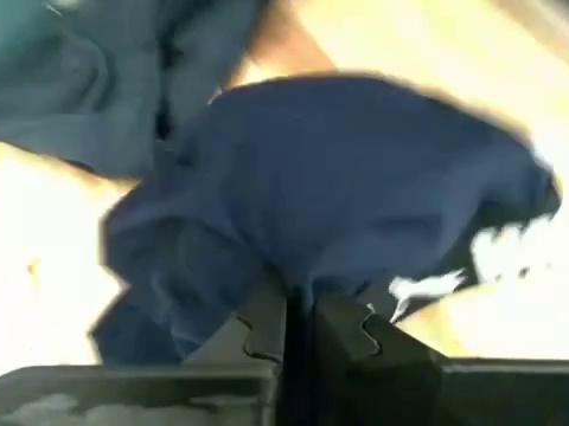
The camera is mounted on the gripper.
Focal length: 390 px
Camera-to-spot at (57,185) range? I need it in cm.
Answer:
26.6 centimetres
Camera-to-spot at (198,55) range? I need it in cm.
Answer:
26.3 centimetres
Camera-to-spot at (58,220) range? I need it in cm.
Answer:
25.5 centimetres
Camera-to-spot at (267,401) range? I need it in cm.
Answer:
3.5 centimetres
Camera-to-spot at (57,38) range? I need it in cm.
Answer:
28.1 centimetres
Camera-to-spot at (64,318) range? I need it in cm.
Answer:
23.0 centimetres
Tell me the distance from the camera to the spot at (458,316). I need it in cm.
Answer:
19.1 centimetres
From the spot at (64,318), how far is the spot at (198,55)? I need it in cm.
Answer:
19.7 centimetres
